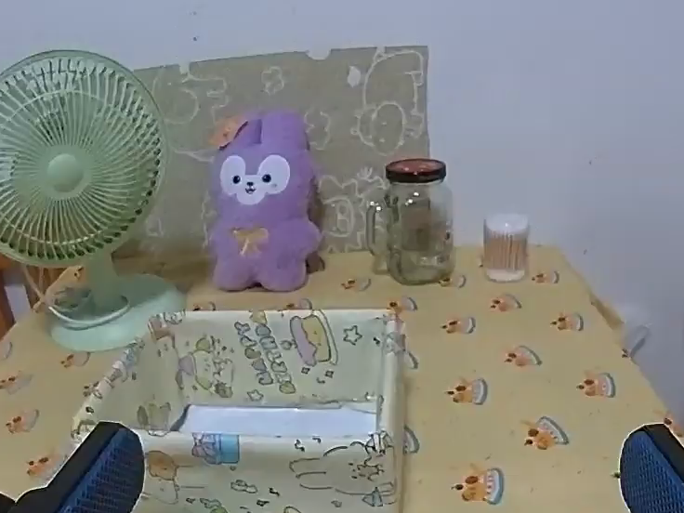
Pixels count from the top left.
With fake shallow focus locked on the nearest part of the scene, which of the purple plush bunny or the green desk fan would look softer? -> the purple plush bunny
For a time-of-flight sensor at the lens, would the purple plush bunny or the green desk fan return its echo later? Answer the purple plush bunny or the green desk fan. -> the purple plush bunny
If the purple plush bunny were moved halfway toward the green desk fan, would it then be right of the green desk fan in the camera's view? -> yes
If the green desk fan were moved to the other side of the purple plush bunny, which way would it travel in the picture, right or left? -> right
